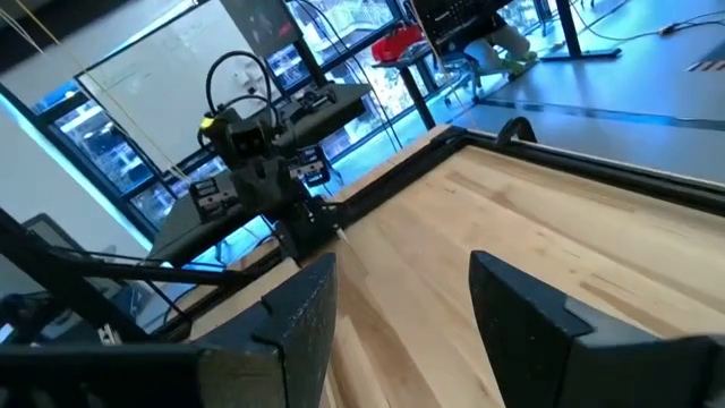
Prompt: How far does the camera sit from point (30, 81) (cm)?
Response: 272.5 cm

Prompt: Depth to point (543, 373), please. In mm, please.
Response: 68 mm

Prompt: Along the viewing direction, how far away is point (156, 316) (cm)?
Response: 71.6 cm

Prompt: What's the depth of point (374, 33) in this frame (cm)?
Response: 339.2 cm

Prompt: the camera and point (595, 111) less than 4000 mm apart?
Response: yep

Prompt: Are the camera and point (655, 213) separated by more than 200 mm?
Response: yep

